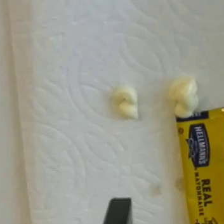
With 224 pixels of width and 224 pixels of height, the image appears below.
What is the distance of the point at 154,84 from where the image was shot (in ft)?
0.84

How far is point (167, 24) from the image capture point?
0.25 meters

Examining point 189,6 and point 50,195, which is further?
point 50,195

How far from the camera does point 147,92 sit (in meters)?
0.26

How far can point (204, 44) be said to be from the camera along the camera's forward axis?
245 millimetres

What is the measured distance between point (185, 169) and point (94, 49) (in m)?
0.08

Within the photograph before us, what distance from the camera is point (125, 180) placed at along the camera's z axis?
0.887ft

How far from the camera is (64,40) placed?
255mm

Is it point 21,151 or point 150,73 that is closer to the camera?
point 150,73

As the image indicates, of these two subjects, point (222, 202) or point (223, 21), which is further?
point (222, 202)

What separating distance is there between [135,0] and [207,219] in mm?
130

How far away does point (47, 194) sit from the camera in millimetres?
278

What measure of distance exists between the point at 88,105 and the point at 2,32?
59 mm

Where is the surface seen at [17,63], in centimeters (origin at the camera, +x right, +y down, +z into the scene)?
(-5.0, -2.5, 26.4)

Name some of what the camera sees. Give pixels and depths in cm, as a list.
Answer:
- yellow snack [210,196]: 26.2 cm

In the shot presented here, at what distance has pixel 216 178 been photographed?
0.26m

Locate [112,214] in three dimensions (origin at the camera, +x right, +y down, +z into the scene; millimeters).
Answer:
(0, 31, 141)

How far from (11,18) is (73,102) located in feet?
0.18
